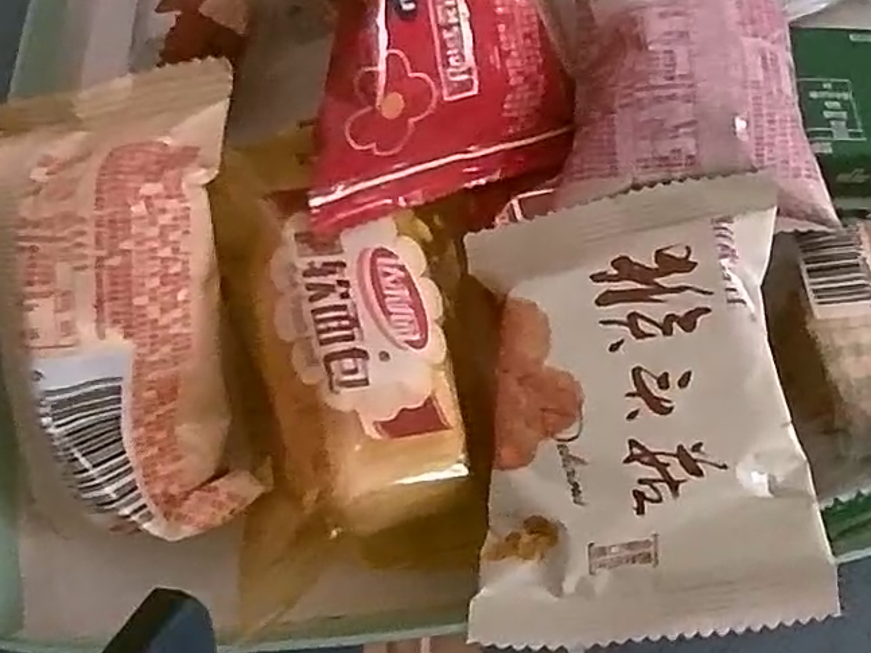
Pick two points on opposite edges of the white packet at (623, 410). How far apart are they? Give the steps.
True size ≈ 8.4 cm
Edge pixels: (593, 204), (657, 637)
Size in the image = √((657 - 593)² + (637 - 204)²) = 438 px
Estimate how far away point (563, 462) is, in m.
0.145
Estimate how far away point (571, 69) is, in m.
0.182
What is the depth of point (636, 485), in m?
0.143
